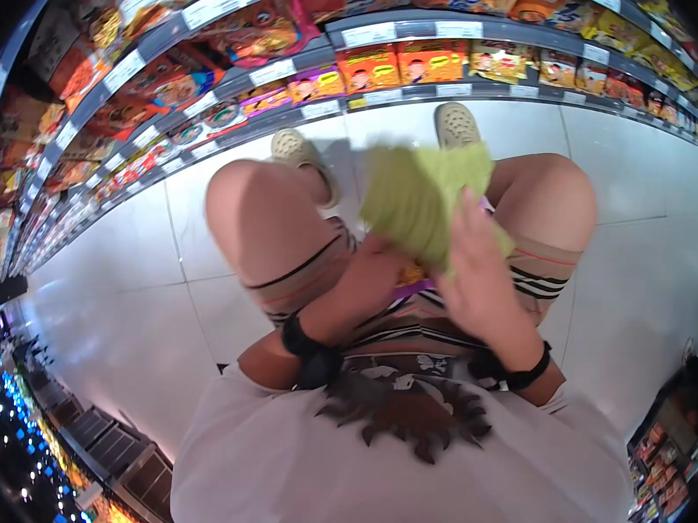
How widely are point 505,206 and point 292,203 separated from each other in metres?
0.323

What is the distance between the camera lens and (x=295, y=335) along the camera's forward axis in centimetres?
30.8

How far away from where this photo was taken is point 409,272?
28.4 centimetres

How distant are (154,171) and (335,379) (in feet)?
3.015

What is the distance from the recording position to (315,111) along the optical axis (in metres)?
0.625

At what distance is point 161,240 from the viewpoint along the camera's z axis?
0.985m

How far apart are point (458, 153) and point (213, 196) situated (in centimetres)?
31.5

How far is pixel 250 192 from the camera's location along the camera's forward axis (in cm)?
32.5

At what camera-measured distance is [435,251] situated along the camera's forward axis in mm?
224

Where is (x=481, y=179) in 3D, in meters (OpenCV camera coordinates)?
(0.147, -0.091, 0.262)

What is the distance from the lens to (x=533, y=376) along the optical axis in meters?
0.269

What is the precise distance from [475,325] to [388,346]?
0.171 metres

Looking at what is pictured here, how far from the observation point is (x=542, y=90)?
488 mm

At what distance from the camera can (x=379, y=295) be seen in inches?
10.96

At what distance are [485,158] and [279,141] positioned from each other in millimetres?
663

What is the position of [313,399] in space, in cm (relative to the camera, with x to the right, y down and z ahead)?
(-4.0, 15.5, 27.3)

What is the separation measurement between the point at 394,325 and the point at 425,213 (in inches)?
10.40

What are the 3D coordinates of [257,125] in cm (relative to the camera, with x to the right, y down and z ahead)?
(-26.4, -39.4, 67.1)
